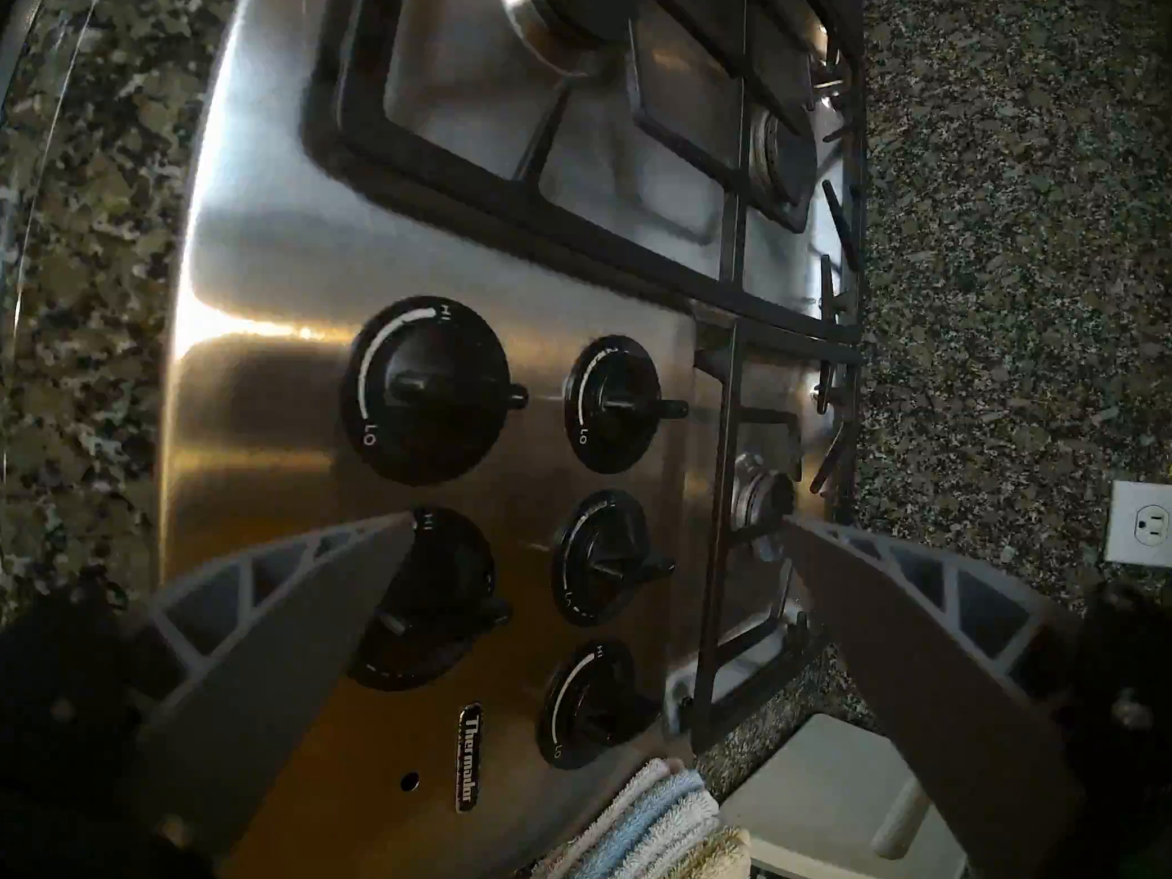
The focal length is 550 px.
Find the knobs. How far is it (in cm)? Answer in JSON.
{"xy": [433, 401], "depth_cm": 19.1}
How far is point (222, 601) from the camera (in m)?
0.07
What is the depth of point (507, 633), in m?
0.22
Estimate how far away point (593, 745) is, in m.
0.26
